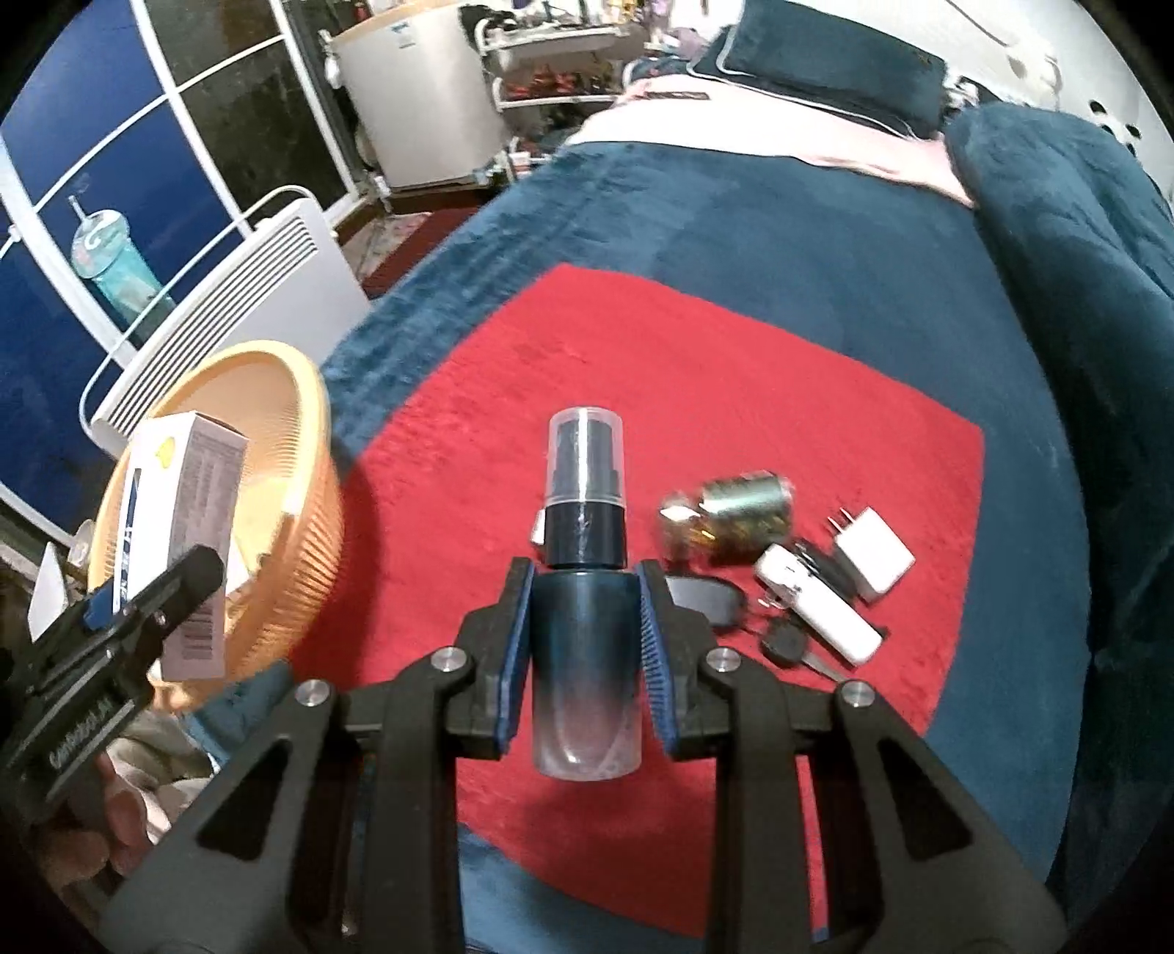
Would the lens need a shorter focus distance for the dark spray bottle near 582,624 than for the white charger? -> Yes
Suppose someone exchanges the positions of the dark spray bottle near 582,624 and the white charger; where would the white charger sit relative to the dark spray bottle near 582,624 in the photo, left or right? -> Left
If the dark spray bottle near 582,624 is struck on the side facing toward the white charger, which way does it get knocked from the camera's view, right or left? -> Left
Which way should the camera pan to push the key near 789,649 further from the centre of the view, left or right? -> Left
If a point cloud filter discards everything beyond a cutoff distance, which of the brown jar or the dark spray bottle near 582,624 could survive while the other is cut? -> The dark spray bottle
